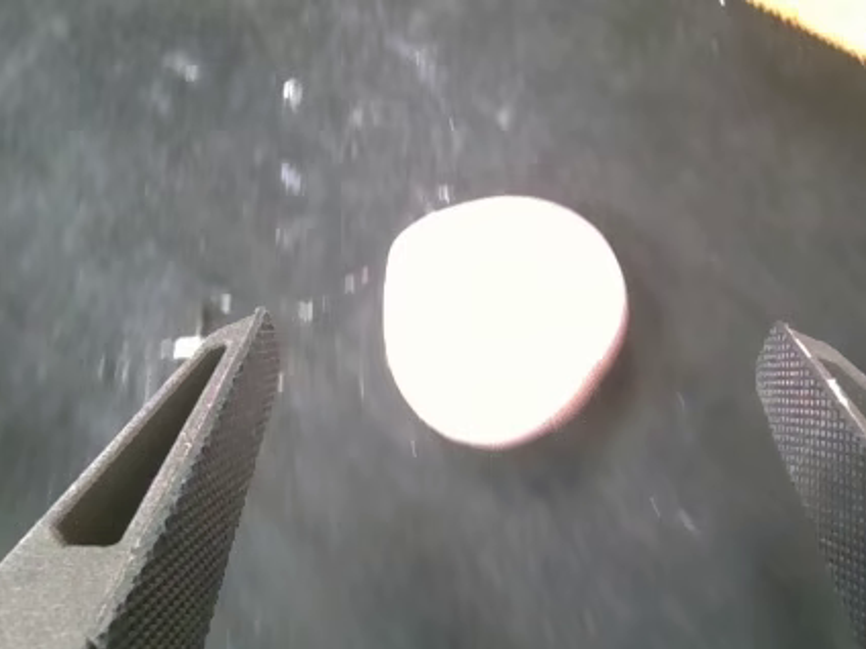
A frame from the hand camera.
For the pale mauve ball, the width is 0.065 meters.
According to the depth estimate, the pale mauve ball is 0.173 meters from the camera.
